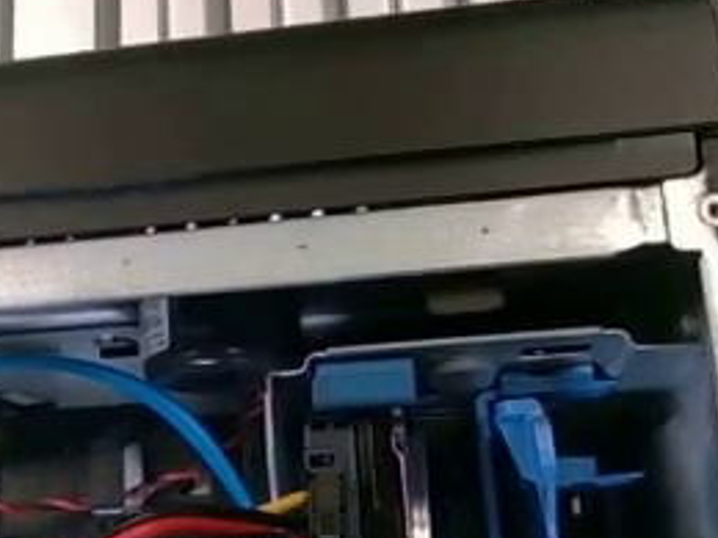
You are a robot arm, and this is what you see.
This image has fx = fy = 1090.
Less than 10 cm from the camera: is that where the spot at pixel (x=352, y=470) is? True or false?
false
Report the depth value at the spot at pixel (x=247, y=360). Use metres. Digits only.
0.195
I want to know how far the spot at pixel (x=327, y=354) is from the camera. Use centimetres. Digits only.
17.8
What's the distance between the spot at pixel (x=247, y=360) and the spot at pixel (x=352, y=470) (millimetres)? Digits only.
30
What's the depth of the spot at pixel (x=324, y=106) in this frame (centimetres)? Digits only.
17.4
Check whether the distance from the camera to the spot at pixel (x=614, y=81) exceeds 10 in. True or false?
false
